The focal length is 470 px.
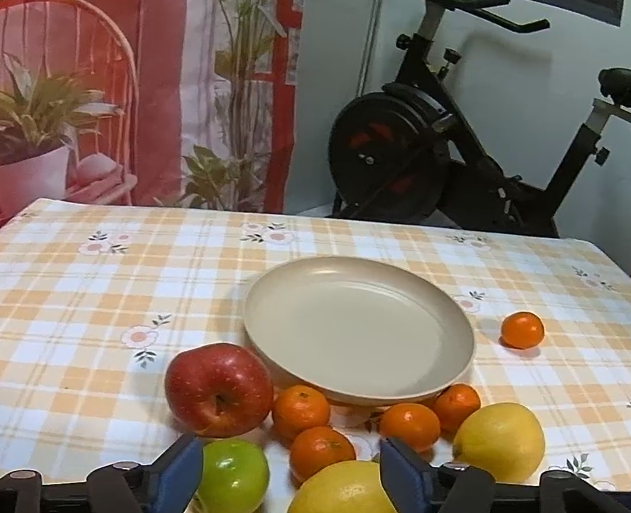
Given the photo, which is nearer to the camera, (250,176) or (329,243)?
(329,243)

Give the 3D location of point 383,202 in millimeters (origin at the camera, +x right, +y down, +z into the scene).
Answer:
(234, -189, 1606)

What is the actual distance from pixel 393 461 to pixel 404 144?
143.4 cm

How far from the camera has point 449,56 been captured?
1.296m

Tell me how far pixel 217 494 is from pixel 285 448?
79 mm

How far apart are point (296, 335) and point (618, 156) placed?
138.2 centimetres

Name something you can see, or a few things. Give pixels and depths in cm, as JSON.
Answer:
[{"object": "exercise bike", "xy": [469, 139], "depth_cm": 133.9}, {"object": "checked tablecloth", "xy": [61, 336], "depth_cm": 35.2}, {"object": "beige plate", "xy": [350, 317], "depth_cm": 41.7}, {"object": "green apple", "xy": [233, 478], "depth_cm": 21.8}, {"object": "red apple", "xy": [219, 389], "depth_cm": 26.5}, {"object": "printed backdrop", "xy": [17, 66], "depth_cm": 52.4}]

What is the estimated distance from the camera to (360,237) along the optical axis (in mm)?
584

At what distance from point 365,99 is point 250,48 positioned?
65.3 cm

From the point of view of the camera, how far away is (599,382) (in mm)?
380

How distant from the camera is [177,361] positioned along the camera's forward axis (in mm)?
272

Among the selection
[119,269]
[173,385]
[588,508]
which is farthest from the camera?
[119,269]

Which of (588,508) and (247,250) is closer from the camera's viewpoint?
(588,508)

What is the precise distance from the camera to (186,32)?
786 mm

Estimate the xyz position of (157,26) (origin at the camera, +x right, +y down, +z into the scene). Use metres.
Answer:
(-0.264, -0.413, 0.722)

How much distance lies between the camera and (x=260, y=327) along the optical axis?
0.375 m

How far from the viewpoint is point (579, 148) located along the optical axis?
110.9cm

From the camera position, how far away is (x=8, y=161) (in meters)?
0.567
